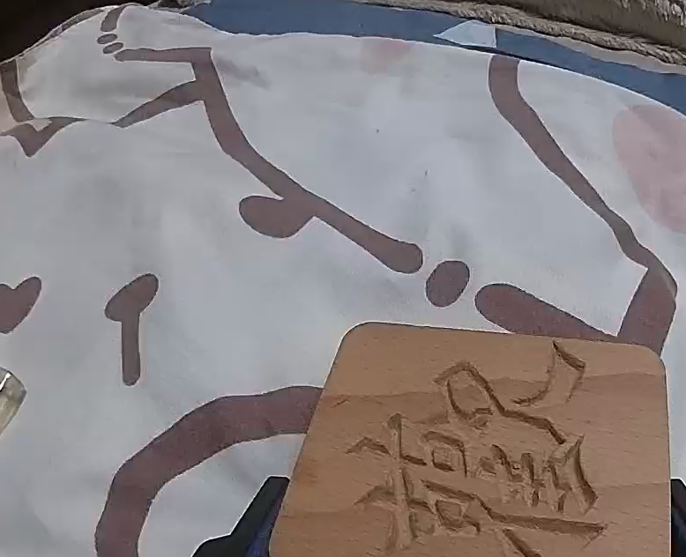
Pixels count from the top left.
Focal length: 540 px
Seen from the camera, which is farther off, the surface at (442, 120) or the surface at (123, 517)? surface at (442, 120)
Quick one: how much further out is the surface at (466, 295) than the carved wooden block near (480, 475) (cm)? 4.5
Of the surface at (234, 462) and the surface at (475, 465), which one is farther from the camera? surface at (234, 462)
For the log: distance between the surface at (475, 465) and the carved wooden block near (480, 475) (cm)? 0.2
